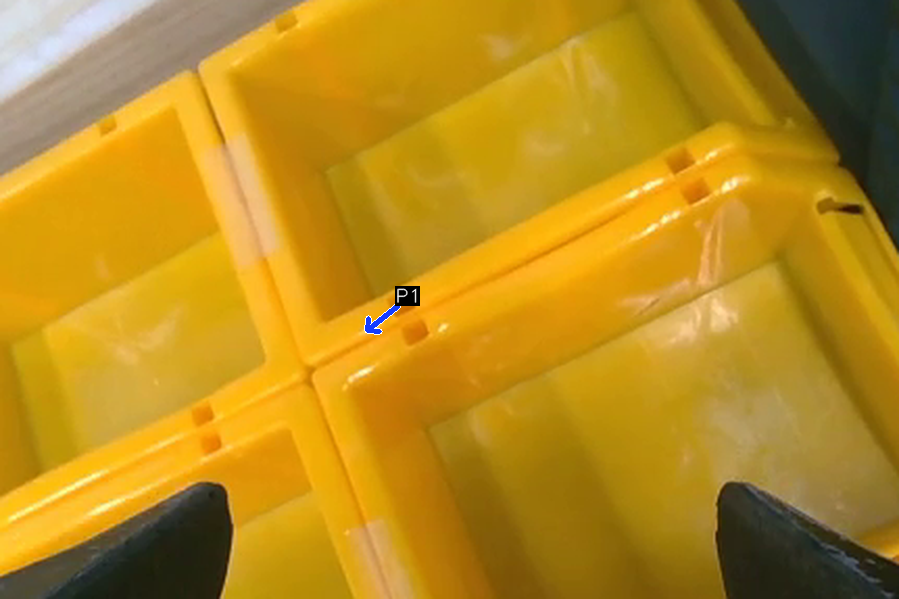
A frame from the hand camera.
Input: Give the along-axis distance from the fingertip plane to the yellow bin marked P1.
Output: 8.7 cm forward.
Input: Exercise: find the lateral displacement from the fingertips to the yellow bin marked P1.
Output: Close to 3.2 cm left.
